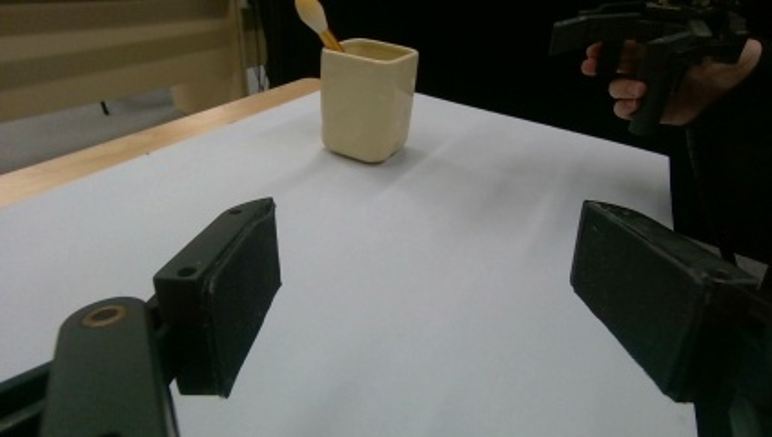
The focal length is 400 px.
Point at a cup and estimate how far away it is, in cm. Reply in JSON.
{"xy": [368, 99], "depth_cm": 39.0}
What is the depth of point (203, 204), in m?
0.35
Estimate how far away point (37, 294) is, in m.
0.25
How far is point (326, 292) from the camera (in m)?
0.28
